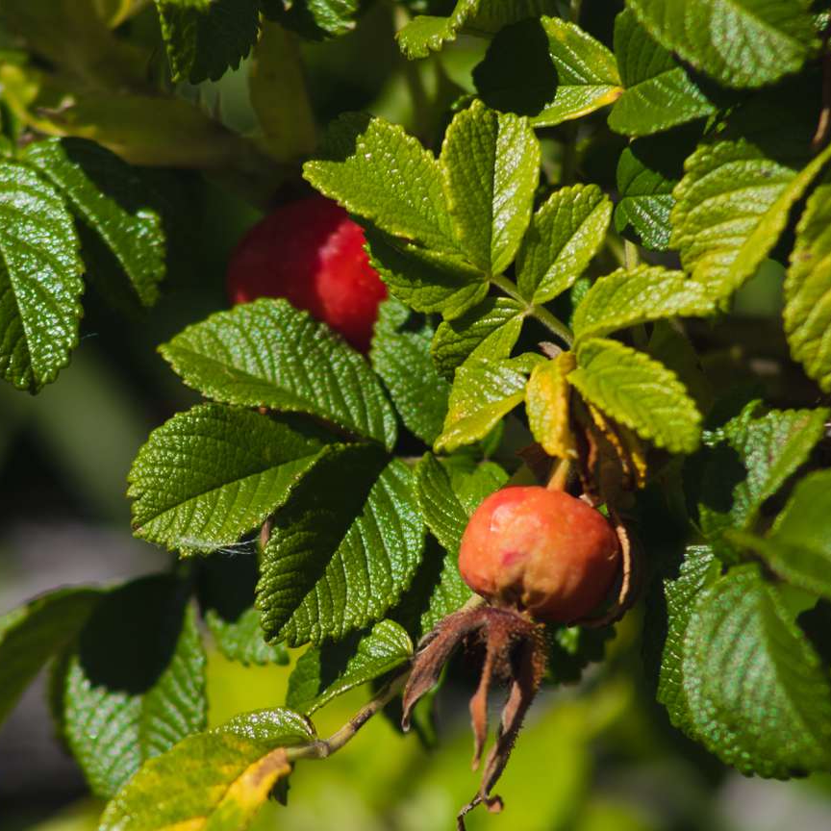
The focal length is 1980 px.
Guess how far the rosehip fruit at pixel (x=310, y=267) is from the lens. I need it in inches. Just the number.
13.6
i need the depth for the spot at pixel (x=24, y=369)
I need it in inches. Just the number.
12.0
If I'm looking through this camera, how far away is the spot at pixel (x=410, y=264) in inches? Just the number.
11.9
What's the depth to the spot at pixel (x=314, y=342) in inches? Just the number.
12.9
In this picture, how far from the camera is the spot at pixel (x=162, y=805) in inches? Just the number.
11.3
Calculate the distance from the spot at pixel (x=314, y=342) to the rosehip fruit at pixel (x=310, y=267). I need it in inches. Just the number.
1.0
